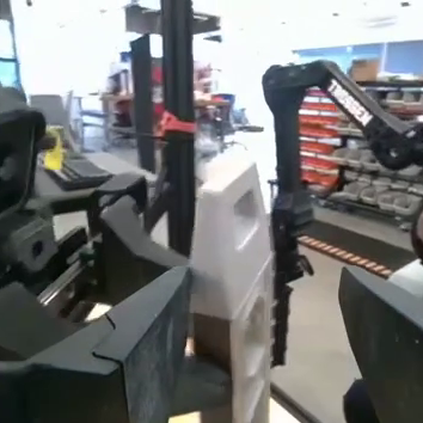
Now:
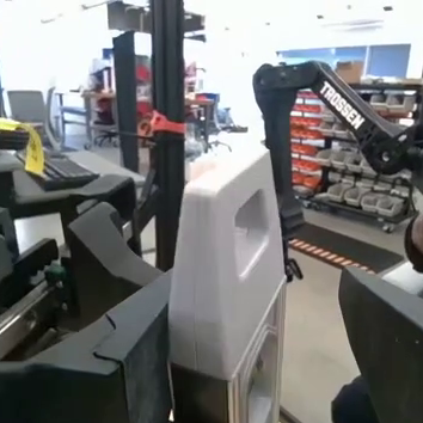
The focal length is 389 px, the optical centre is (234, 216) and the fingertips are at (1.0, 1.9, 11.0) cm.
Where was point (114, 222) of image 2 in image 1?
[134, 212]
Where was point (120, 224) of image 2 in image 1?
[137, 213]
